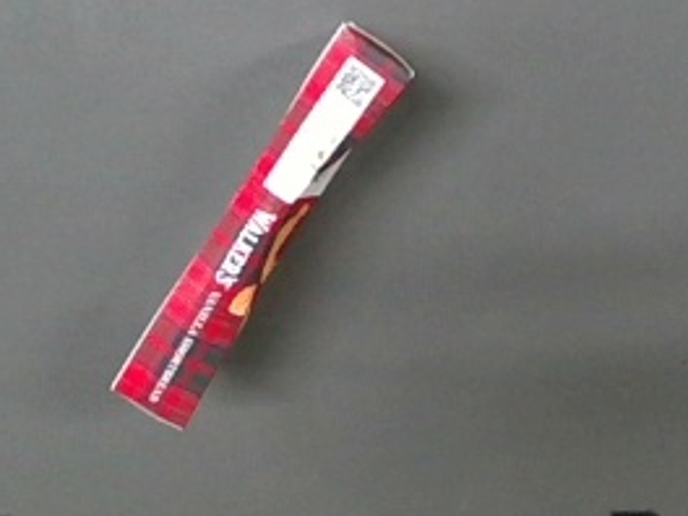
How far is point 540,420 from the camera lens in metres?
0.594

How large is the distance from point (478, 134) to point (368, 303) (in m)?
0.114

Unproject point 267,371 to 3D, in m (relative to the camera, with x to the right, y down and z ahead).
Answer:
(-0.044, 0.065, 0.589)

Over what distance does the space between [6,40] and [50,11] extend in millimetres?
29

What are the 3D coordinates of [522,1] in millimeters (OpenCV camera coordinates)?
(97, -139, 536)

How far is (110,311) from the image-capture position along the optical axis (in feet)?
1.921

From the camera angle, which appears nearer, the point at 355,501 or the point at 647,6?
the point at 647,6

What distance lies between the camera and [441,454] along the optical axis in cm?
60.0

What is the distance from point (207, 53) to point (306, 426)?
221mm

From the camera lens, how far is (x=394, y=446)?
1.965 feet

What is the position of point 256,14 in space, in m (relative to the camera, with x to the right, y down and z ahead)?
(-0.047, -0.132, 0.542)

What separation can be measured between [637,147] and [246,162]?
0.218 m

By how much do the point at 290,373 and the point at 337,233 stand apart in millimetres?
87

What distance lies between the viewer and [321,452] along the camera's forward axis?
0.600 m

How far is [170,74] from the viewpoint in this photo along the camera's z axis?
0.552m

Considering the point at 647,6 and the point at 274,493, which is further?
the point at 274,493

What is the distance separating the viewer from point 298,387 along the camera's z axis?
0.591 meters

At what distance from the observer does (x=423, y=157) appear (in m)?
0.558

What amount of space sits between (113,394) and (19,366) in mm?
56

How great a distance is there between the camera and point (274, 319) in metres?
0.582

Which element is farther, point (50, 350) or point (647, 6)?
point (50, 350)
